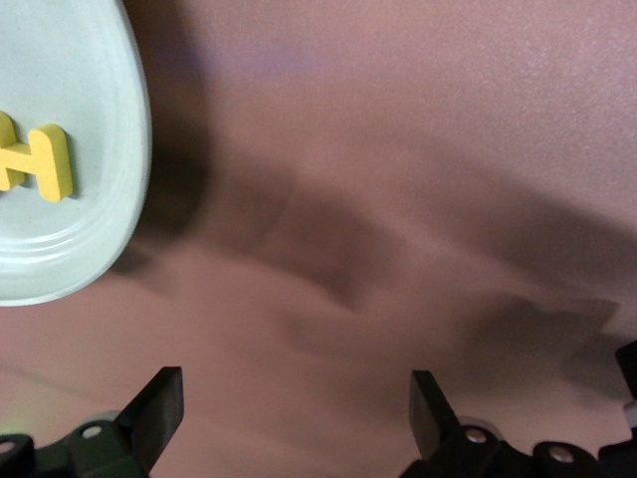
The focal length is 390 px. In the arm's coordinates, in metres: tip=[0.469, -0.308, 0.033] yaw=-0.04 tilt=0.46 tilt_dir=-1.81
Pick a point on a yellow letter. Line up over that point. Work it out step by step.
Yellow letter: pixel (40, 165)
Going straight down, the gripper lands at: (309, 323)
Error right in the image ≈ -0.105 m
Error up in the image ≈ 0.088 m
Image right, in the arm's axes = (cos(yaw), sin(yaw)) = (cos(-0.04), sin(-0.04)) = (0.999, -0.040)
Image up, in the arm's axes = (-sin(yaw), cos(yaw)) = (0.040, 0.999)
Move = error right × image right + error up × image up = -0.105 × (0.999, -0.040) + 0.088 × (0.040, 0.999) = (-0.101, 0.092) m
New position = tip + move = (0.469, -0.308) + (-0.101, 0.092) = (0.368, -0.216) m
Distance to move = √((-0.101)² + 0.092²) = 0.137 m
Lined up before the move (within 0.02 m)? 0.137 ≥ 0.02, so no
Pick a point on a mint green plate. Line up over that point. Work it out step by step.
Mint green plate: pixel (96, 255)
Going straight down, the gripper lands at: (309, 323)
Error right in the image ≈ -0.093 m
Error up in the image ≈ 0.047 m
Image right, in the arm's axes = (cos(yaw), sin(yaw)) = (cos(-0.04), sin(-0.04)) = (0.999, -0.040)
Image up, in the arm's axes = (-sin(yaw), cos(yaw)) = (0.040, 0.999)
Move = error right × image right + error up × image up = -0.093 × (0.999, -0.040) + 0.047 × (0.040, 0.999) = (-0.091, 0.051) m
New position = tip + move = (0.469, -0.308) + (-0.091, 0.051) = (0.378, -0.257) m
Distance to move = √((-0.091)² + 0.051²) = 0.104 m
Lined up before the move (within 0.02 m)? 0.104 ≥ 0.02, so no
